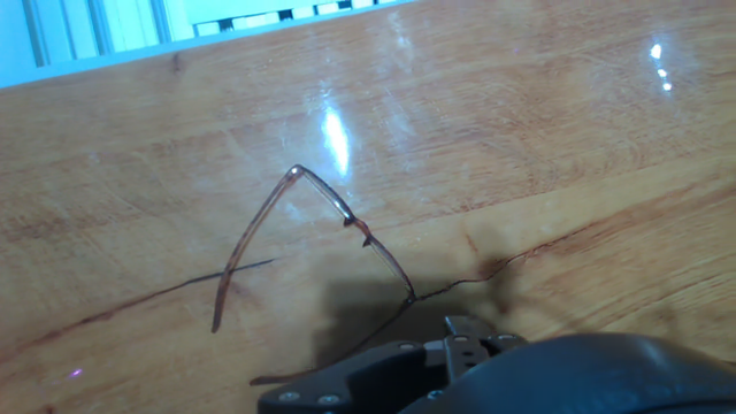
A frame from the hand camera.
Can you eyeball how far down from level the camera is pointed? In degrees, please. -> 87
